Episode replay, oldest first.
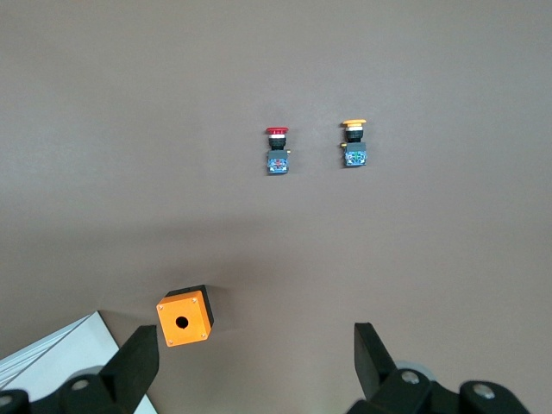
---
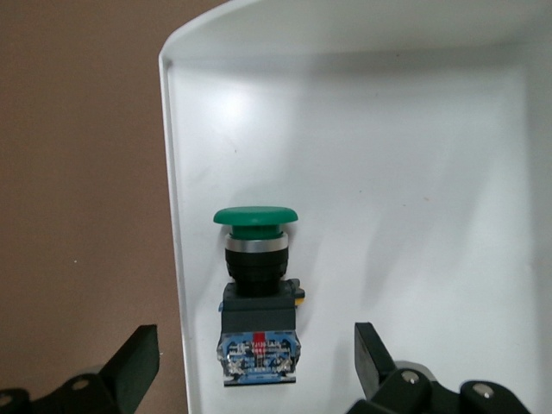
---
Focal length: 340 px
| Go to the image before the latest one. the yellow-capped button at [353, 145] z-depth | 55.8 cm |
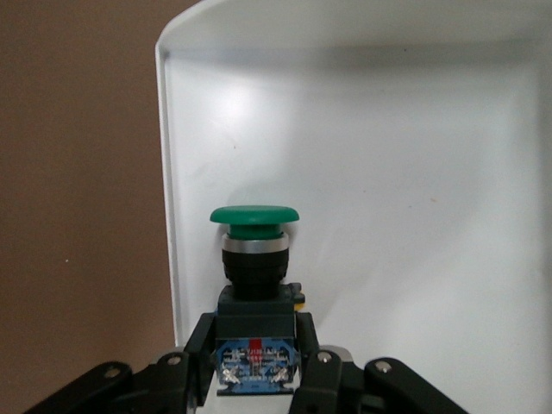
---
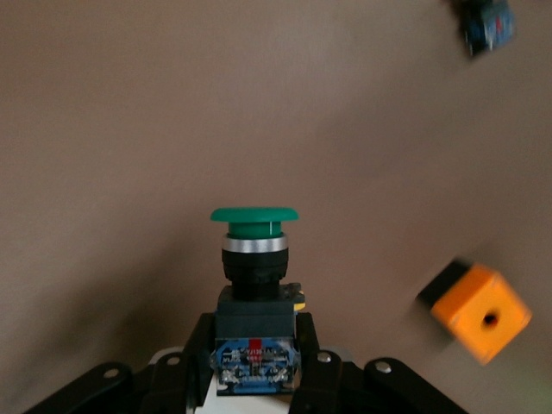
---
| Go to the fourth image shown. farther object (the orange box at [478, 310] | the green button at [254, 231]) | The orange box |
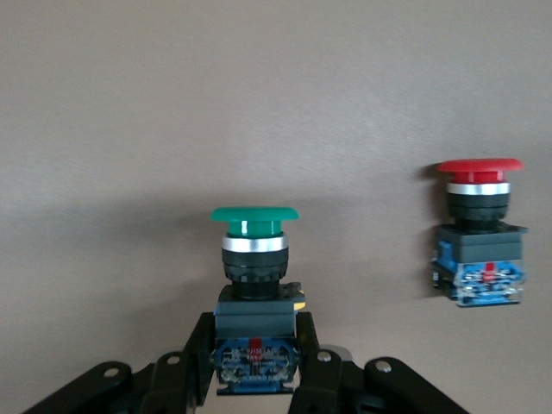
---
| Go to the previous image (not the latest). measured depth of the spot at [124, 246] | 34.3 cm |
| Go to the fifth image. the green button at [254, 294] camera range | 13.6 cm |
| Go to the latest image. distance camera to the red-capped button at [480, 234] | 16.9 cm |
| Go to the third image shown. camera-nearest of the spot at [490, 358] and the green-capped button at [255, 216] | The green-capped button at [255, 216] |
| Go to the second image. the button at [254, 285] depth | 14.4 cm |
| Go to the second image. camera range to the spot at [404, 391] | 9.7 cm |
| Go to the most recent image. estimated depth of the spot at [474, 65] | 18.7 cm |
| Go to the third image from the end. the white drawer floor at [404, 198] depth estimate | 17.1 cm |
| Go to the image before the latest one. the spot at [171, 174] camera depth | 33.9 cm |
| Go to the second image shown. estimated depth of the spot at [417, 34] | 16.5 cm |
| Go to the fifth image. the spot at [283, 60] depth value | 18.4 cm |
